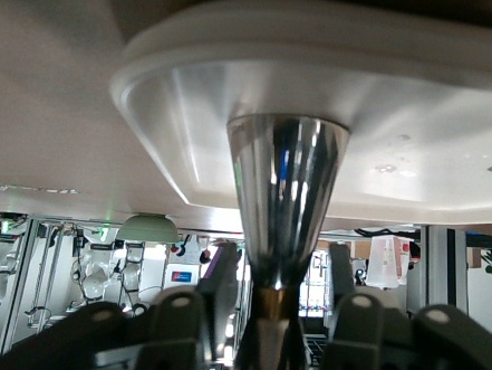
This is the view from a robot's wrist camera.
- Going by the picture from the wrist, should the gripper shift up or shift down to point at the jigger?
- Up.
